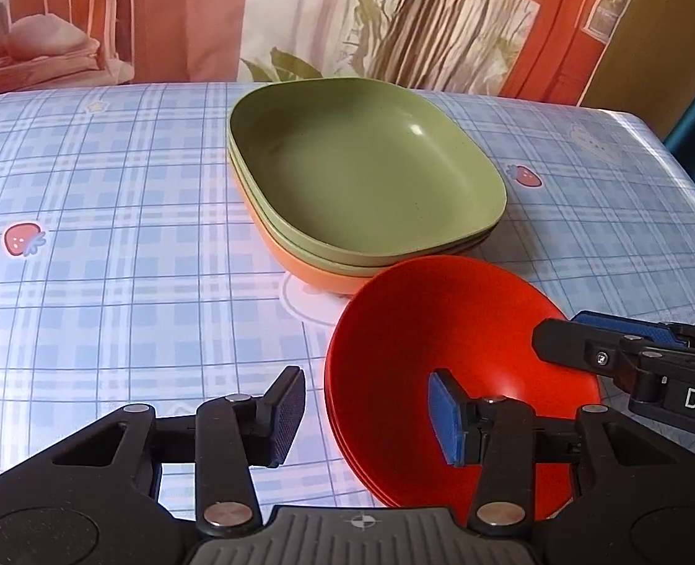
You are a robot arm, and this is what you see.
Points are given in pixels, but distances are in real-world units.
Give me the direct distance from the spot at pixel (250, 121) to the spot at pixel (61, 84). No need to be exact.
28 cm
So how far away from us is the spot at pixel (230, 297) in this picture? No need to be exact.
23 cm
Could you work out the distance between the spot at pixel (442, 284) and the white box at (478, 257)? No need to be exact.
The camera can't see the white box from here.
